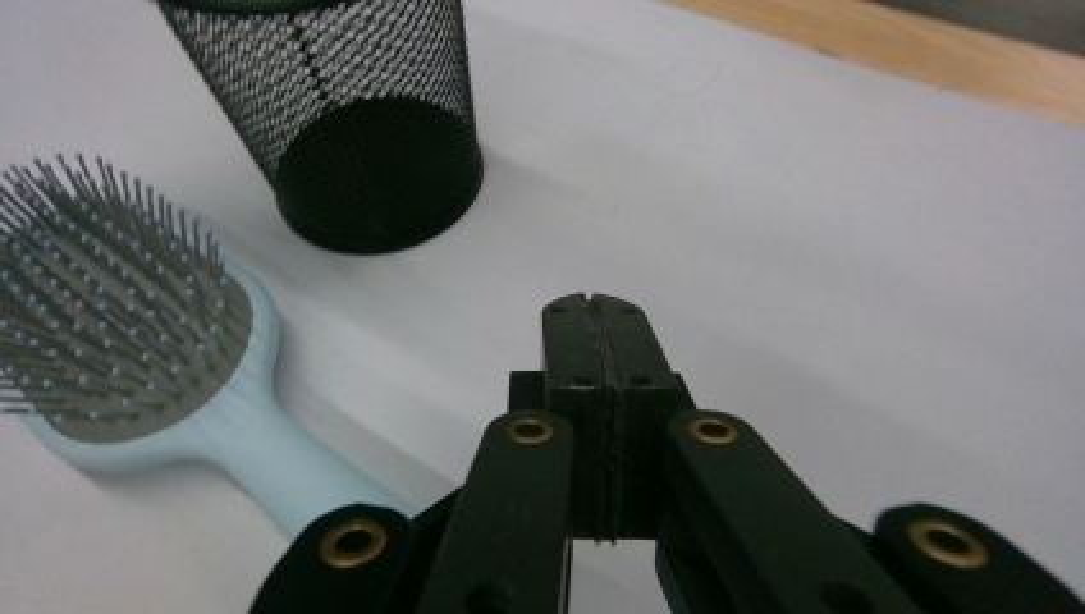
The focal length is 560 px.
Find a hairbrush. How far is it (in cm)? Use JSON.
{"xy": [142, 323], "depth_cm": 16.1}
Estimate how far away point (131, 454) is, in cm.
15.8
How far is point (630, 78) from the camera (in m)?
0.26
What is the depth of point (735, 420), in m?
0.07
